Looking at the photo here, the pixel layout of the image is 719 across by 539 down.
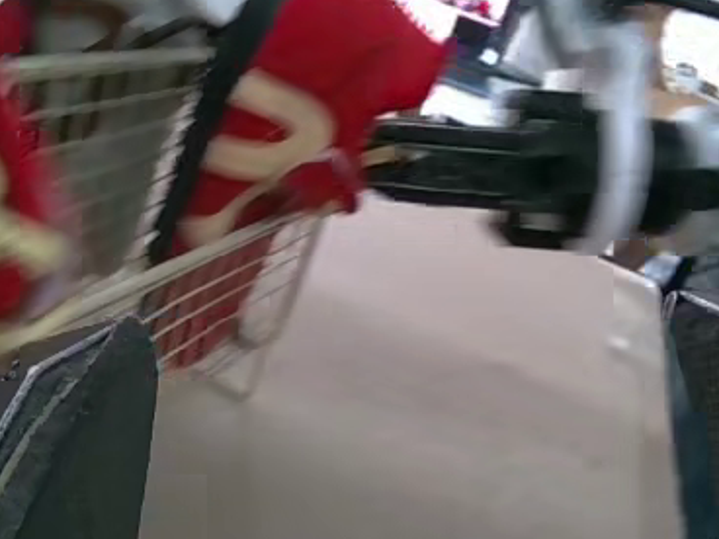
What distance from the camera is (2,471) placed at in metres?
0.062

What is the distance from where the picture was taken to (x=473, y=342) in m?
0.498

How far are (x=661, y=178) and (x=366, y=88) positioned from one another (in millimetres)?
124

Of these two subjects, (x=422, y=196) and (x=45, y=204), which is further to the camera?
(x=422, y=196)

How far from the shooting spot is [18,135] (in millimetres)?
136

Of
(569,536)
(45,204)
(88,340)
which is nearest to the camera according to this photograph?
(88,340)

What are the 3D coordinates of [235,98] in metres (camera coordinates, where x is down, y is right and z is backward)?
(-0.056, -0.041, -0.254)

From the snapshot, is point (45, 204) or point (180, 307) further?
point (180, 307)

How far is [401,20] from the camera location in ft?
0.827

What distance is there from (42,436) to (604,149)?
0.257m

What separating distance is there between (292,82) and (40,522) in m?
0.208

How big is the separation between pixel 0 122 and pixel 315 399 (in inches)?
10.66

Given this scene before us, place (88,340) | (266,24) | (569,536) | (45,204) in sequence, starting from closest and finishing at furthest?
(88,340)
(45,204)
(266,24)
(569,536)

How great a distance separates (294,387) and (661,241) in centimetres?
18.4

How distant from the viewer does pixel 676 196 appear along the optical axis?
0.986 ft

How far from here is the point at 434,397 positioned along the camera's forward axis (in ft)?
1.385

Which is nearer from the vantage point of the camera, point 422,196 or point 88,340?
point 88,340

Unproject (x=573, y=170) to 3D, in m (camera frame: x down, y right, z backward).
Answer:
(-0.037, 0.079, -0.289)

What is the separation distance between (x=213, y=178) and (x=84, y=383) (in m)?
0.203

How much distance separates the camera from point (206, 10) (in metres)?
0.286

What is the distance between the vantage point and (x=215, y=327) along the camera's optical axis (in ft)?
1.170

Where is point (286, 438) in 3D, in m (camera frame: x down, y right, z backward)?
(0.076, -0.033, -0.350)

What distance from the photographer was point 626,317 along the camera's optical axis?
0.622 meters
